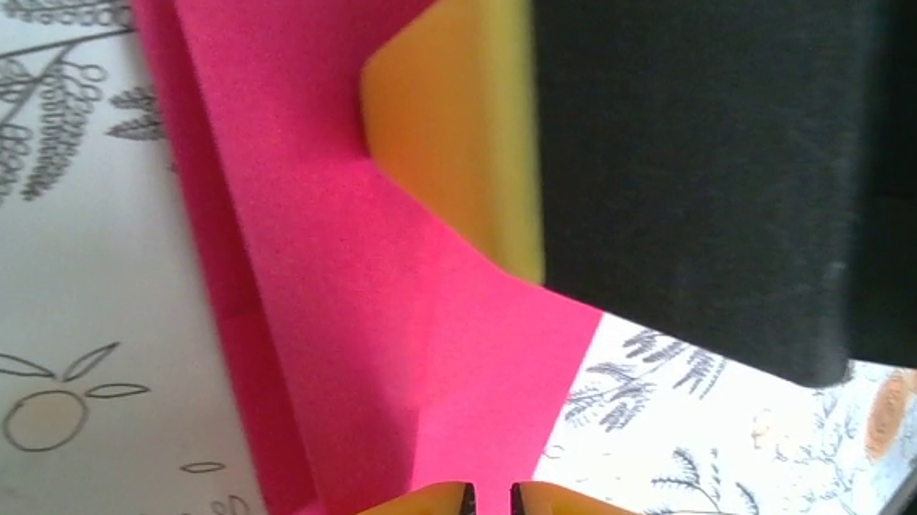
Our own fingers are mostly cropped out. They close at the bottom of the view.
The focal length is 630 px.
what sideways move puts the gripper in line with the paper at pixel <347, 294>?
Left 2 cm.
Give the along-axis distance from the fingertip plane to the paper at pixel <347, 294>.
2 cm.
